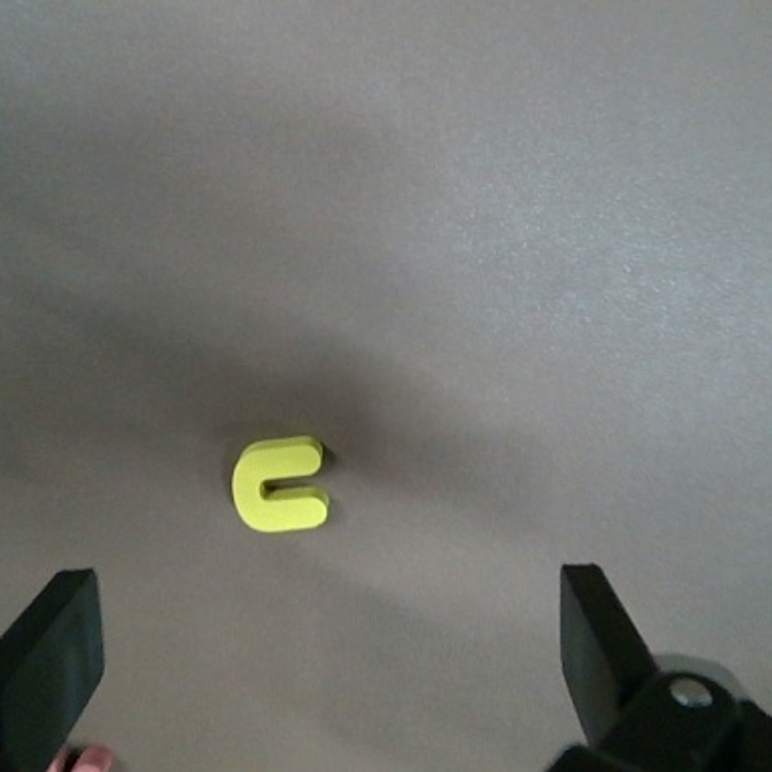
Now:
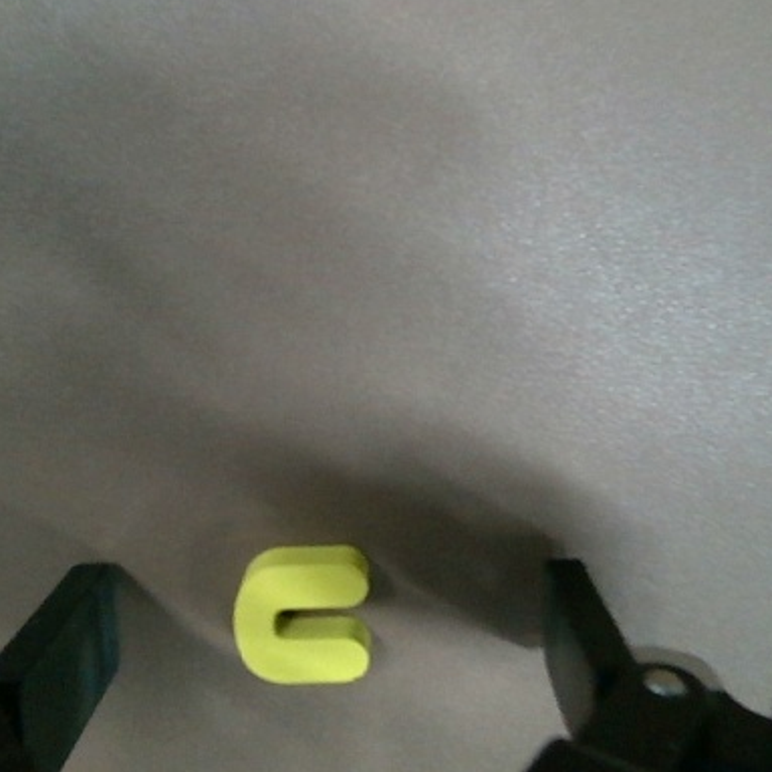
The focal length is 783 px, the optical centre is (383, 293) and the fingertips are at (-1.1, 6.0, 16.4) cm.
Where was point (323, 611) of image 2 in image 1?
[293, 480]
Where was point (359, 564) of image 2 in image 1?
[316, 446]
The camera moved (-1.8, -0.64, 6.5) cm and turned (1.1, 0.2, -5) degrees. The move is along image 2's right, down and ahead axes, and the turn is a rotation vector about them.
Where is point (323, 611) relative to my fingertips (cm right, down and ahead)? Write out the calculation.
Same point in image 1: (293, 480)
Lens distortion: small
Without the rotation = (293, 480) rotated by (-1.1, -0.2, 5) degrees = (273, 487)
Parallax in y = 487 - 611 = -124 px
Pixels from centre = 487 - 293 = 194 px
Depth = (focal length * move down - pixels from centre * move ahead) / parallax = (783 * (-0.64) - 194 * 6.5) / (-124) = (-501.12 - 1261) / (-124) = -1762.12 / (-124) = 14.2 cm
Right of the camera = (x - centre x) * depth / focal length = (323 - 383) * 14.2 / 783 = -1.1 cm
Down from the camera = (y - centre y) * depth / focal length = (611 - 293) * 14.2 / 783 = 5.8 cm
Offset = (right, down, depth) - fingertips = (-1.1, 5.8, 14.2) - (-1.1, 6.0, 16.4) = (0.0, -0.2, -2.2) cm
Between the fingers? yes
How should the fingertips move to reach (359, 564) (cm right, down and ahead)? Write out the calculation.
Same point in image 1: (316, 446)
Lens distortion: small
Without the rotation = (316, 446) rotated by (-1.1, -0.2, 5) degrees = (299, 455)
Parallax in y = 455 - 564 = -109 px
Pixels from centre = 455 - 293 = 162 px
Depth = (focal length * move down - pixels from centre * move ahead) / parallax = (783 * (-0.64) - 162 * 6.5) / (-109) = (-501.12 - 1053) / (-109) = -1554.12 / (-109) = 14.3 cm
Right of the camera = (x - centre x) * depth / focal length = (359 - 383) * 14.3 / 783 = -0.4 cm
Down from the camera = (y - centre y) * depth / focal length = (564 - 293) * 14.3 / 783 = 4.9 cm
Offset = (right, down, depth) - fingertips = (-0.4, 4.9, 14.3) - (-1.1, 6.0, 16.4) = (0.7, -1.1, -2.1) cm
Between the fingers? maybe
